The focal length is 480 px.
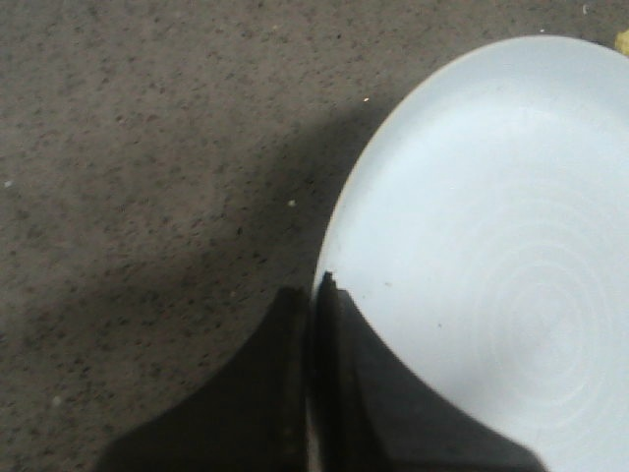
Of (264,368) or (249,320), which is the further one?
(249,320)

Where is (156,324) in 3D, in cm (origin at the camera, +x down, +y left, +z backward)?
(4.7, 6.8, -20.6)

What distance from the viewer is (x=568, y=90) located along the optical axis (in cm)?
17.5

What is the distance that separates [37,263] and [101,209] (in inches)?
1.29

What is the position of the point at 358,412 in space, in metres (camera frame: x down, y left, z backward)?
(0.029, -0.006, -0.072)

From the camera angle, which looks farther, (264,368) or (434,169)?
(434,169)

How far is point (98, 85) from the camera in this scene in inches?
9.01

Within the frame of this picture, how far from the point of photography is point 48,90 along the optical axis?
0.729 feet

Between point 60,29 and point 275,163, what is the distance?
12.0 centimetres

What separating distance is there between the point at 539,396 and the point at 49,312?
0.625ft

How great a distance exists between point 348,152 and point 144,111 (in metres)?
0.102

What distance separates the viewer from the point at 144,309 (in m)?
0.207

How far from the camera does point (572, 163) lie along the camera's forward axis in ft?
0.599

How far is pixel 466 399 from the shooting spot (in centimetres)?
16.2

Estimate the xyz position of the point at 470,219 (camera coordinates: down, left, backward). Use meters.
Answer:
(0.002, -0.053, -0.166)

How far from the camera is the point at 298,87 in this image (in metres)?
0.256

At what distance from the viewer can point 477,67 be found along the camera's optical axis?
15.7cm

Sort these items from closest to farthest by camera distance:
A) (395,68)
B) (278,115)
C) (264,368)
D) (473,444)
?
(473,444) → (264,368) → (278,115) → (395,68)

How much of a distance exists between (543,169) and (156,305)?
0.165 metres

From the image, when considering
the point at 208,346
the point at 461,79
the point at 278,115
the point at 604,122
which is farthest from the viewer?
the point at 278,115

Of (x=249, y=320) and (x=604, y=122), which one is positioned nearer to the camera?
(x=604, y=122)

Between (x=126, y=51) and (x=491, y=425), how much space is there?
22.6 centimetres

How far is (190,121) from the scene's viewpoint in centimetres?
23.6
